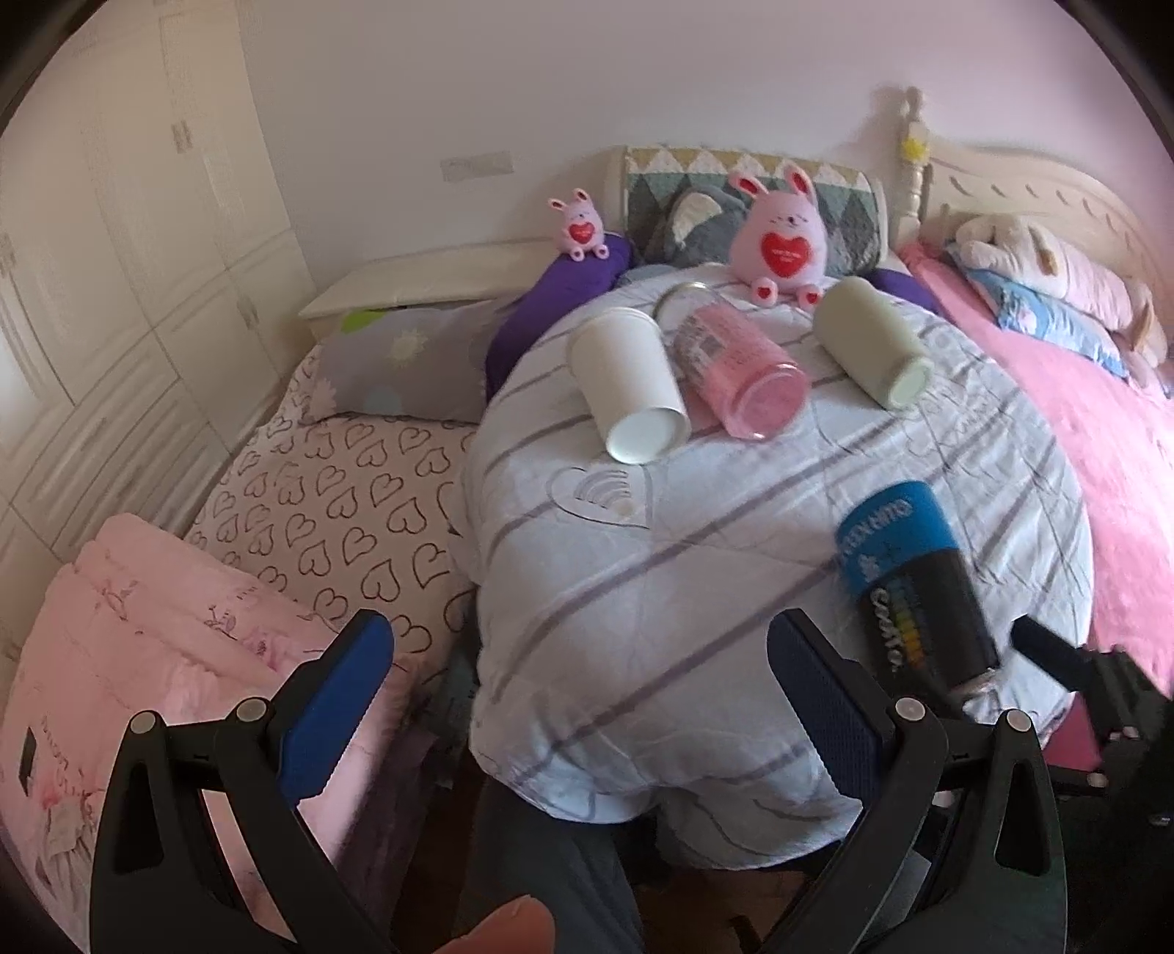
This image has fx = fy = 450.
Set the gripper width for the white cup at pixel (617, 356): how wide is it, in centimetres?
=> 6.0 cm
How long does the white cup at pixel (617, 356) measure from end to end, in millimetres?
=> 107 mm
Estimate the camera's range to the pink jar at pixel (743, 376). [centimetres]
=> 26.5 cm
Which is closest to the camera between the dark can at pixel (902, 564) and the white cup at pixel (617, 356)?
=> the dark can
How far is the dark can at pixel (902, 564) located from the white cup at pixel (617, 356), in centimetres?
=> 20.7 cm
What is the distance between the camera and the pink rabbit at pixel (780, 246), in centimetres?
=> 40.5 cm
